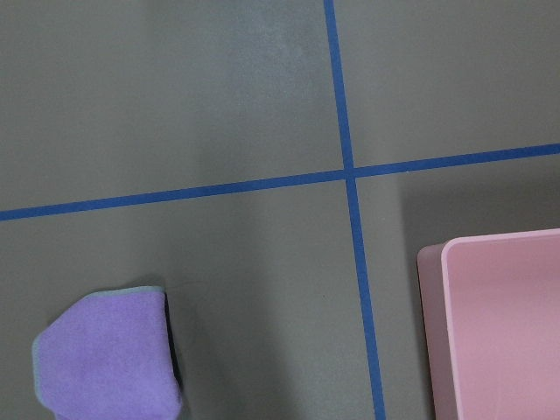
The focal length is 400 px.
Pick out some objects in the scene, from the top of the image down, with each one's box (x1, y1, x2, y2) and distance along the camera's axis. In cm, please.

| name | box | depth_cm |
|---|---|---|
| pink plastic bin | [418, 229, 560, 420] | 38.7 |
| purple cloth | [33, 287, 181, 420] | 38.4 |

